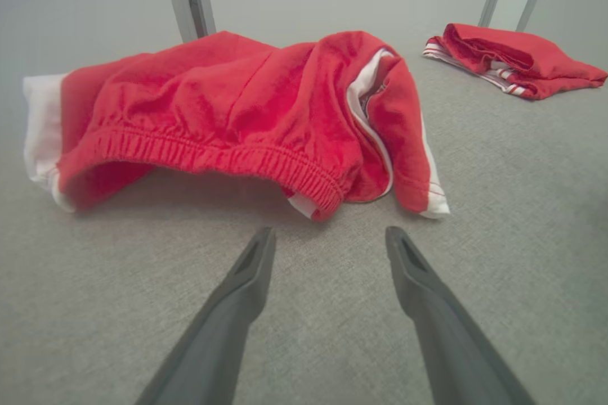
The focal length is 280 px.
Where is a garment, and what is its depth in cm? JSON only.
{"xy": [523, 63], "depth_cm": 30.1}
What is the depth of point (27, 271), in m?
0.122
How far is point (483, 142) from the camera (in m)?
0.232
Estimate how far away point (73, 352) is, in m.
0.103
